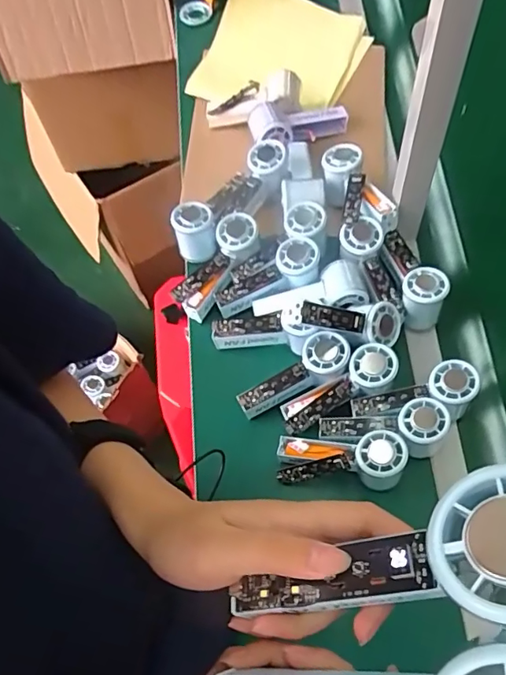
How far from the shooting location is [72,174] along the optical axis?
4.602ft

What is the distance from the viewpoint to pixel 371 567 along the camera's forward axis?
187 millimetres

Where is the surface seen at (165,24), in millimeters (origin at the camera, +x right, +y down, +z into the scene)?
(-148, -506, 1116)

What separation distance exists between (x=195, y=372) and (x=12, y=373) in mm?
482

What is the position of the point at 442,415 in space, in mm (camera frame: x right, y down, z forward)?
(220, 100, 563)

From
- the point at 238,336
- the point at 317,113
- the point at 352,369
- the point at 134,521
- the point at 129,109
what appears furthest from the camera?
the point at 129,109

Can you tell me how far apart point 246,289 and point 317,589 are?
551 millimetres

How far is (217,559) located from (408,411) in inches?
16.82

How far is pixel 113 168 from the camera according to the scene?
1399 mm

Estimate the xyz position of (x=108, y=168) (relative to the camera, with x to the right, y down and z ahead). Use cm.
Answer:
(-33.9, -35.0, 140.1)

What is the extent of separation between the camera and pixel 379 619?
0.195m

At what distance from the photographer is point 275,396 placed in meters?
0.627

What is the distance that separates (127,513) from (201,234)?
1.840 ft

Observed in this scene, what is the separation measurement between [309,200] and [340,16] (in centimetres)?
45.9

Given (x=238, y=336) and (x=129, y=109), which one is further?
(x=129, y=109)

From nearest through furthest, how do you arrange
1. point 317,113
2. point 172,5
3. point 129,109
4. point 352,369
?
1. point 352,369
2. point 317,113
3. point 172,5
4. point 129,109

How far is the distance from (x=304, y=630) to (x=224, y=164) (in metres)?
0.830

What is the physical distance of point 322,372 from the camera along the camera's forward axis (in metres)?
0.623

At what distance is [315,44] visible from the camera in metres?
1.085

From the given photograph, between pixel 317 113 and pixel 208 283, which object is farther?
pixel 317 113

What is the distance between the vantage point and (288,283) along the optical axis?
0.715 m

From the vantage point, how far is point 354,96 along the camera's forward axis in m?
0.951

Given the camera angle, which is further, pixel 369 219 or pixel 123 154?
pixel 123 154
